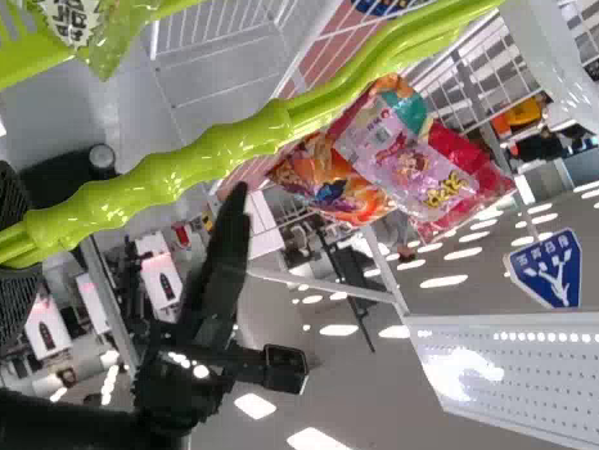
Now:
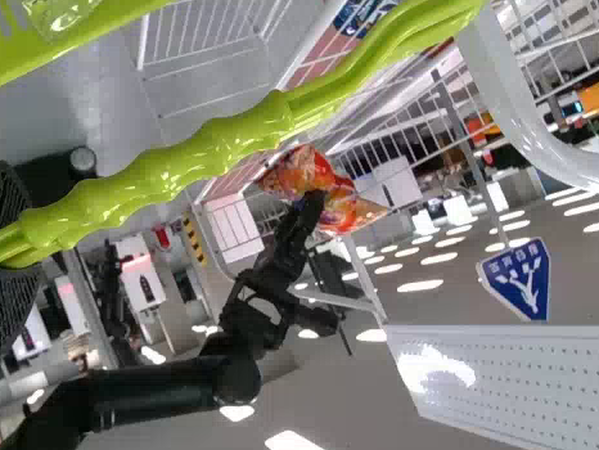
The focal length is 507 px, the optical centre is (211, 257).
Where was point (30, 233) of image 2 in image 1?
moved
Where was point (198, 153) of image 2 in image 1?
moved
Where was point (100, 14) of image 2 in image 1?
moved
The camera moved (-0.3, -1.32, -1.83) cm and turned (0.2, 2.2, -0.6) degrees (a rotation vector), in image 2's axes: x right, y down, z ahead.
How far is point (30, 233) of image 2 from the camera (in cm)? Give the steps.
Match in image 1: it moved, so can't triangulate
Depth by eye ≈ 17.4 cm
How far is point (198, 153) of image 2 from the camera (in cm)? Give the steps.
Match in image 1: it moved, so can't triangulate
Depth by eye ≈ 16.8 cm
